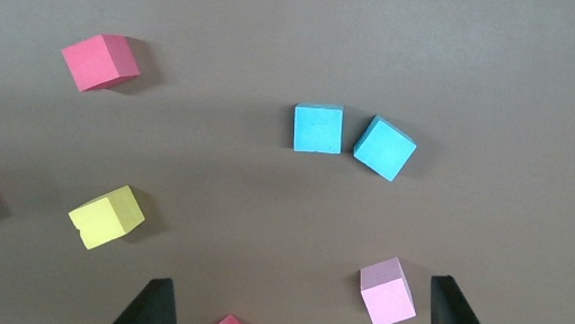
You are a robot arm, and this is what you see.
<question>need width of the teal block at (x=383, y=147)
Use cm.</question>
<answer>About 6.5 centimeters</answer>
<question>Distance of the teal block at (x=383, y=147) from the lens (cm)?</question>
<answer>About 56.7 centimeters</answer>
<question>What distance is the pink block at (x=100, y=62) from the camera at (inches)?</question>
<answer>About 22.2 inches</answer>
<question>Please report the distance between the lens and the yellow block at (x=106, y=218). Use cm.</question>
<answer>About 59.1 centimeters</answer>
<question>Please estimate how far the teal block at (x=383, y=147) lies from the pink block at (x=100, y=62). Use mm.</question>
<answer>About 384 millimeters</answer>
